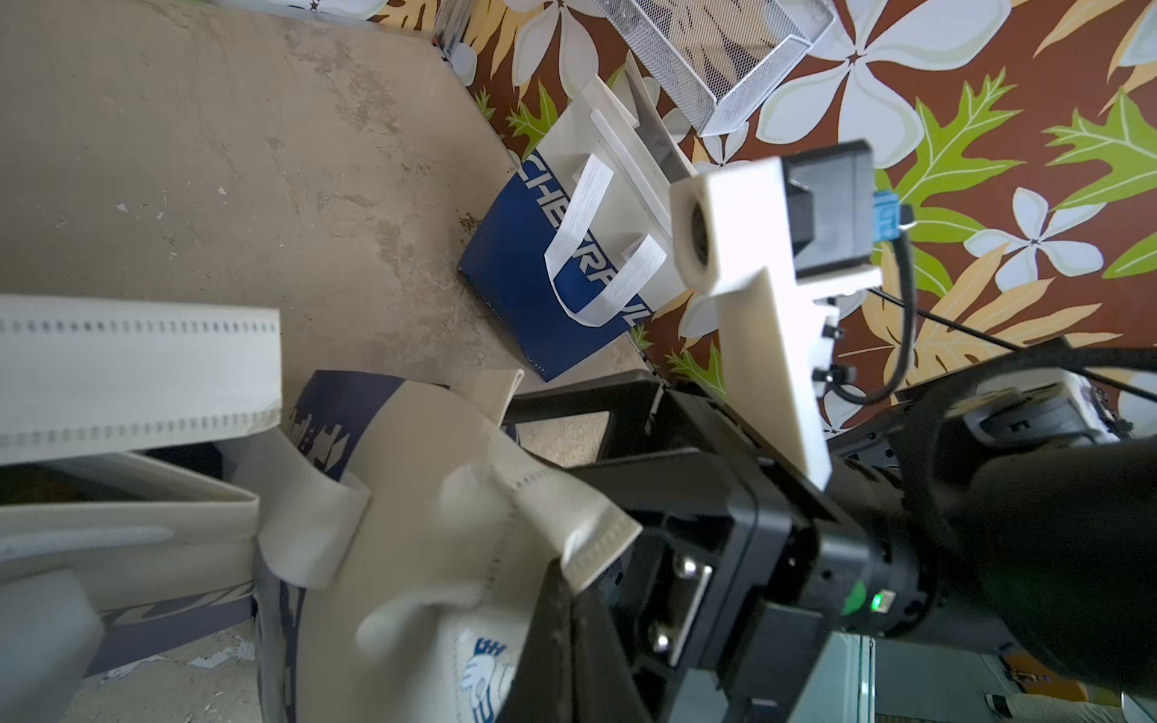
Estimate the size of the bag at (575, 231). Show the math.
Actual size ≈ 19.2 cm
Opposite edges: (523, 161), (642, 319)
Size in pixels = √((642 - 523)² + (319 - 161)²) = 198 px
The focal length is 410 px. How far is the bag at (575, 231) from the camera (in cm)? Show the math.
Depth = focal length × actual size / size in pixels = 410 × 19.2 / 198 = 39.8 cm
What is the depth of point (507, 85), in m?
0.722
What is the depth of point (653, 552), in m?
0.103
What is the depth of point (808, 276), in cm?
10.8
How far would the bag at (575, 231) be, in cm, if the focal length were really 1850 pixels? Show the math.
Depth = focal length × actual size / size in pixels = 1850 × 19.2 / 198 = 179.4 cm
